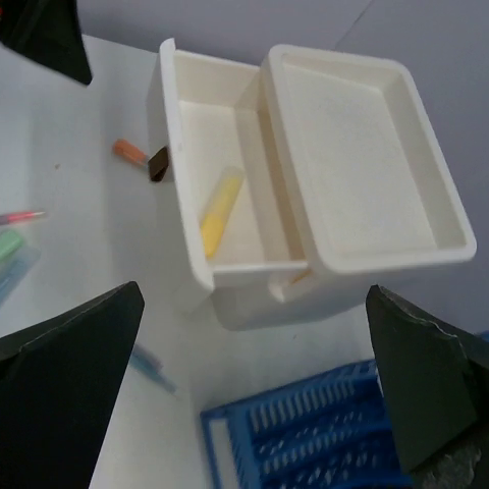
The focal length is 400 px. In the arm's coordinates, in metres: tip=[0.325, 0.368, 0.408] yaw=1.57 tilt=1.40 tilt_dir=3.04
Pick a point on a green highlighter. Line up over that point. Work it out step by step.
Green highlighter: pixel (6, 241)
Going straight down, the gripper lands at: (96, 405)
Gap right in the image: about -0.133 m
Gap up in the image: about 0.165 m
Image right, in the arm's axes = (cos(yaw), sin(yaw)) = (cos(1.57), sin(1.57)) = (0.001, 1.000)
Image up, in the arm's axes = (-sin(yaw), cos(yaw)) = (-1.000, 0.001)
Move = gap right * image right + gap up * image up = -0.133 * (0.001, 1.000) + 0.165 * (-1.000, 0.001) = (-0.165, -0.133) m
Target = tip + move = (0.325, 0.368) + (-0.165, -0.133) = (0.160, 0.235) m
Length of the move = sqrt((-0.165)^2 + (-0.133)^2) = 0.212 m
Lined up to begin with (within 0.02 m)? 0.212 >= 0.02, so no
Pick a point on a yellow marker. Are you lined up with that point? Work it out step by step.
Yellow marker: pixel (223, 198)
Going straight down, the gripper lands at: (96, 405)
Gap right in the image: about 0.063 m
Gap up in the image: about 0.192 m
Image right, in the arm's axes = (cos(yaw), sin(yaw)) = (cos(1.57), sin(1.57)) = (0.001, 1.000)
Image up, in the arm's axes = (-sin(yaw), cos(yaw)) = (-1.000, 0.001)
Move = gap right * image right + gap up * image up = 0.063 * (0.001, 1.000) + 0.192 * (-1.000, 0.001) = (-0.192, 0.063) m
Target = tip + move = (0.325, 0.368) + (-0.192, 0.063) = (0.133, 0.431) m
Length of the move = sqrt((-0.192)^2 + 0.063^2) = 0.202 m
Lined up (within 0.02 m)? 0.202 >= 0.02, so no
